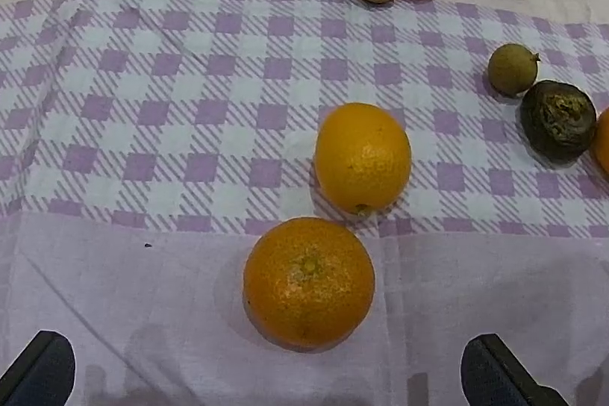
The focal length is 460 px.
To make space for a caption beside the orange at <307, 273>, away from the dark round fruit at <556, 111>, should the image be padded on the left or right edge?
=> Left.
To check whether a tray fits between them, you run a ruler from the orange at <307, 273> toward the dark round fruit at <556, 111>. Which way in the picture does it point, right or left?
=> Right.
